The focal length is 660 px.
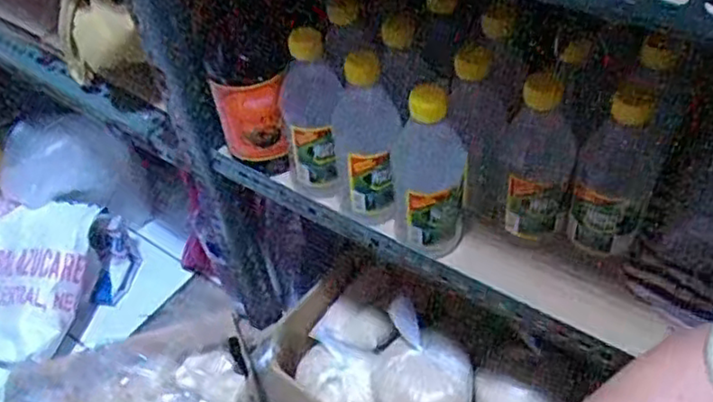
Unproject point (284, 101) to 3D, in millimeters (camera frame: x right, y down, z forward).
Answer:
(-66, -91, 612)

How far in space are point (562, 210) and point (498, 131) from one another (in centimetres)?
9.0

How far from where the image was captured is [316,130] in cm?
61.5

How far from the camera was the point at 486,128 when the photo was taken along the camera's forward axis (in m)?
0.557

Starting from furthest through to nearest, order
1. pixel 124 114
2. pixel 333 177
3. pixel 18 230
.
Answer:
pixel 18 230
pixel 124 114
pixel 333 177

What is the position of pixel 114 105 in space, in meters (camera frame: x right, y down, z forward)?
(-0.308, -0.122, 0.852)

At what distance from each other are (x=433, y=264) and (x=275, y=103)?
8.37 inches

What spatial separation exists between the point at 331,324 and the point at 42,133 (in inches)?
23.58

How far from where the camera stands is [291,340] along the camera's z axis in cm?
84.4

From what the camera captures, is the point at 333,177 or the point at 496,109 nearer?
the point at 496,109

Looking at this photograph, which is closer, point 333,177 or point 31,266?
point 333,177

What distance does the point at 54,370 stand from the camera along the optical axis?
76.3 cm

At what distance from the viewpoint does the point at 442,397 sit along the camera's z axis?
729 mm

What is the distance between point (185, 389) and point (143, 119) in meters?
0.327

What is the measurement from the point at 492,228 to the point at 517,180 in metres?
0.067

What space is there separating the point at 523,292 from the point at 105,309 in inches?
30.03

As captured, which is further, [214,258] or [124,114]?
[214,258]

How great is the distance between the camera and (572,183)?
0.552 m

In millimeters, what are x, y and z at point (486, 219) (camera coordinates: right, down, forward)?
(120, 17, 612)

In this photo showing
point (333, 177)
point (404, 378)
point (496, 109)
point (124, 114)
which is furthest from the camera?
point (124, 114)

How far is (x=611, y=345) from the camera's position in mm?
525

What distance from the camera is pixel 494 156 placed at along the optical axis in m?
0.571

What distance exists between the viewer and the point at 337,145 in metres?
0.624
